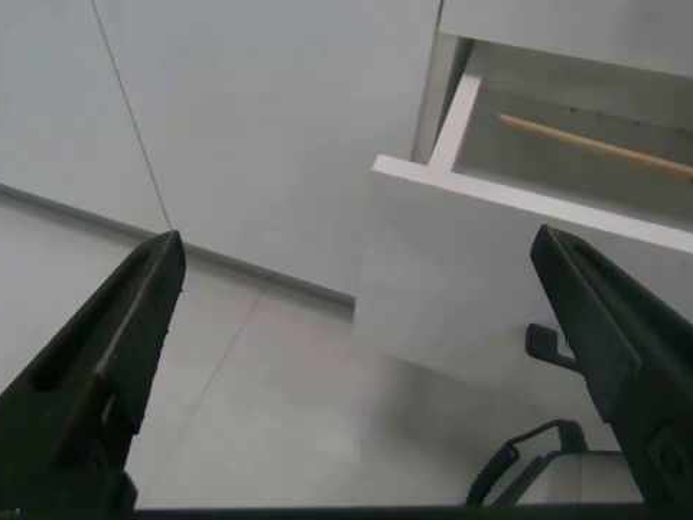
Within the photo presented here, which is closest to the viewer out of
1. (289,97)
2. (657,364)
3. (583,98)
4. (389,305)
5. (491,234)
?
(657,364)

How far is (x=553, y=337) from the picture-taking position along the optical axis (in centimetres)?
33.8

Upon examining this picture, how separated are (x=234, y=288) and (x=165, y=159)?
0.266 m

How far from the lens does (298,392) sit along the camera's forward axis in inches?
28.19

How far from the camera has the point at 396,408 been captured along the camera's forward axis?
0.704 m

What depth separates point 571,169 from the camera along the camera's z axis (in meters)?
0.576

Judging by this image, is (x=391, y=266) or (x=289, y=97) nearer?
(x=391, y=266)

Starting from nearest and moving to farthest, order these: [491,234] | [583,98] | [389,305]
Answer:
[491,234], [389,305], [583,98]

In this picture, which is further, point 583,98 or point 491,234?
point 583,98

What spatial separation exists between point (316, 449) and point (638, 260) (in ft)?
1.686

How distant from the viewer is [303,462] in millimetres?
650

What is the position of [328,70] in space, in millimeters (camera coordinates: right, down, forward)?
(-20, -189, 475)

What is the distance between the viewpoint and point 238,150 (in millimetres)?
588

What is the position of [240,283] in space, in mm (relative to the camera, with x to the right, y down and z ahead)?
(-190, 42, 829)

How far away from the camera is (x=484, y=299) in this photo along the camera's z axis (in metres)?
0.342

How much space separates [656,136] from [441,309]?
1.508 ft

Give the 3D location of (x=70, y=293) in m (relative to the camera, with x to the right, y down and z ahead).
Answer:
(-0.488, 0.060, 0.807)

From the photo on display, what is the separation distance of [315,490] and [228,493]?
0.116m

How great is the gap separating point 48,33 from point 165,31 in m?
0.176

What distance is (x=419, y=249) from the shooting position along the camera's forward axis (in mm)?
327

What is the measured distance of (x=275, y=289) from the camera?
0.822 meters

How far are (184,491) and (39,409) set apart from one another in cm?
64.2

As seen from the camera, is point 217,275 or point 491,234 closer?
point 491,234
